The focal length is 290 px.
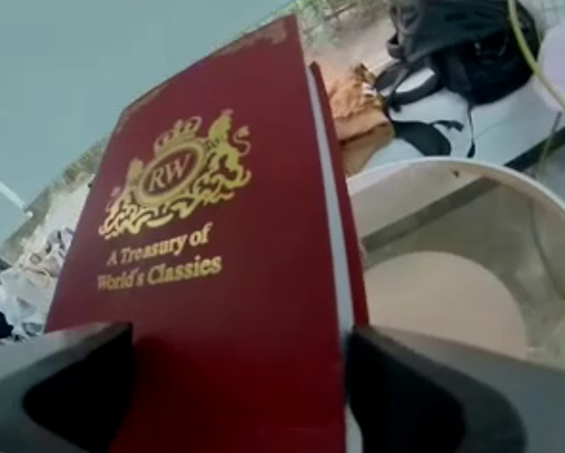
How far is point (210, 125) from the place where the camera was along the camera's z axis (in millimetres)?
115

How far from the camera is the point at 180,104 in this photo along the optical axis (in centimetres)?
12.8

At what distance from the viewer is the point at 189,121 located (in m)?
0.120

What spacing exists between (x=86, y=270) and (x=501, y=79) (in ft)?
2.758

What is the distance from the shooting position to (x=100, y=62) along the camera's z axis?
57.9cm

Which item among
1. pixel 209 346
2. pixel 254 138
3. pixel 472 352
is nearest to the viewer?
pixel 472 352

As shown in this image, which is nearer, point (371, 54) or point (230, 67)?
point (230, 67)

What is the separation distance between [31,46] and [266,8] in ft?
2.102

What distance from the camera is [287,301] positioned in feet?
0.264

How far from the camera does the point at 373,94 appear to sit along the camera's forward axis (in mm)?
702

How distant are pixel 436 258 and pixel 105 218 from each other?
718 millimetres

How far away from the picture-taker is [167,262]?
10.1 centimetres

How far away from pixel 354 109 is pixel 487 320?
0.571 m

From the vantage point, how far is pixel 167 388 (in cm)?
8.2

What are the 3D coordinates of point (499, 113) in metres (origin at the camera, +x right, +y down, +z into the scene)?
(0.594, -0.279, 0.661)

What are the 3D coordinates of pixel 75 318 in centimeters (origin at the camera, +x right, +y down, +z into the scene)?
(-9.1, 4.5, 11.0)

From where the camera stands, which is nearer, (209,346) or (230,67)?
(209,346)

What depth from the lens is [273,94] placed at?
0.109 metres

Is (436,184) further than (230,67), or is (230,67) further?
(436,184)

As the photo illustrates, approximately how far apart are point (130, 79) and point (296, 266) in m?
0.787

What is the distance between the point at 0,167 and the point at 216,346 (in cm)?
118.1

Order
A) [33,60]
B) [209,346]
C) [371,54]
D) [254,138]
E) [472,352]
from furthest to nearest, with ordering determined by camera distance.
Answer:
[371,54], [33,60], [254,138], [209,346], [472,352]

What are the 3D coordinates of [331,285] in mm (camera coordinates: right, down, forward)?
(13, 16, 77)
